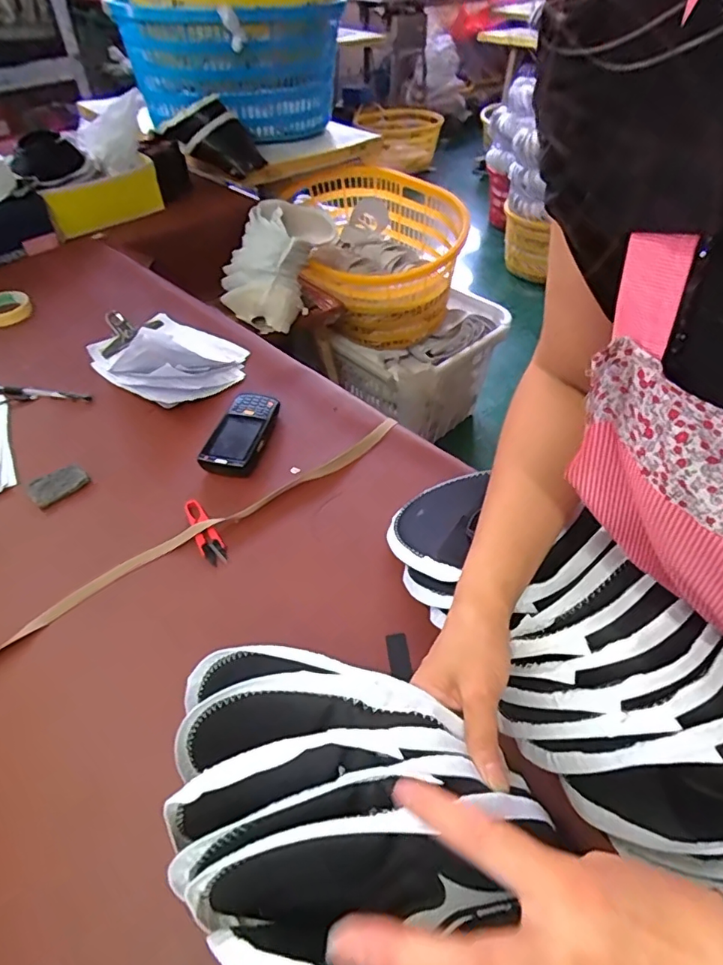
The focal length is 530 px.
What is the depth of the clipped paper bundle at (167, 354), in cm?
86.9
